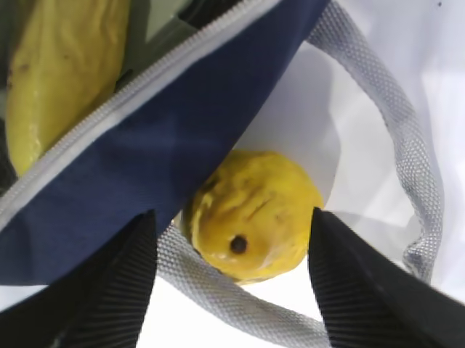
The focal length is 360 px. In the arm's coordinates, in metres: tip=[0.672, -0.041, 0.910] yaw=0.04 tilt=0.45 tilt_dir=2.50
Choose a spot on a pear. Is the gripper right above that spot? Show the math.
Pear: pixel (255, 210)
Going straight down, the gripper lands at: (245, 220)
Gap right in the picture ≈ 0.002 m
Gap up in the picture ≈ 0.002 m
Picture right, in the arm's axes = (cos(yaw), sin(yaw)) = (cos(0.04), sin(0.04)) = (0.999, 0.040)
Picture up, in the arm's axes = (-sin(yaw), cos(yaw)) = (-0.040, 0.999)
Move = gap right × picture right + gap up × picture up = 0.002 × (0.999, 0.040) + 0.002 × (-0.040, 0.999) = (0.002, 0.002) m
Goal = tip + move = (0.672, -0.041) + (0.002, 0.002) = (0.674, -0.039) m
Distance to move = √(0.002² + 0.002²) = 0.003 m
Lined up (within 0.02 m)? 0.003 < 0.02, so yes
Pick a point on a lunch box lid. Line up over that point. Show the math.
Lunch box lid: pixel (156, 26)
Going straight down, the gripper lands at: (245, 220)
Gap right in the picture ≈ -0.048 m
Gap up in the picture ≈ 0.079 m
Picture right, in the arm's axes = (cos(yaw), sin(yaw)) = (cos(0.04), sin(0.04)) = (0.999, 0.040)
Picture up, in the arm's axes = (-sin(yaw), cos(yaw)) = (-0.040, 0.999)
Move = gap right × picture right + gap up × picture up = -0.048 × (0.999, 0.040) + 0.079 × (-0.040, 0.999) = (-0.051, 0.077) m
Goal = tip + move = (0.672, -0.041) + (-0.051, 0.077) = (0.621, 0.036) m
Distance to move = √((-0.051)² + 0.077²) = 0.092 m
Lined up to begin with (within 0.02 m)? 0.092 ≥ 0.02, so no
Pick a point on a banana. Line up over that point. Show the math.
Banana: pixel (58, 80)
Going straight down, the gripper lands at: (245, 220)
Gap right in the picture ≈ -0.066 m
Gap up in the picture ≈ 0.053 m
Picture right, in the arm's axes = (cos(yaw), sin(yaw)) = (cos(0.04), sin(0.04)) = (0.999, 0.040)
Picture up, in the arm's axes = (-sin(yaw), cos(yaw)) = (-0.040, 0.999)
Move = gap right × picture right + gap up × picture up = -0.066 × (0.999, 0.040) + 0.053 × (-0.040, 0.999) = (-0.068, 0.050) m
Goal = tip + move = (0.672, -0.041) + (-0.068, 0.050) = (0.604, 0.009) m
Distance to move = √((-0.068)² + 0.050²) = 0.084 m
Lined up to begin with (within 0.02 m)? 0.084 ≥ 0.02, so no
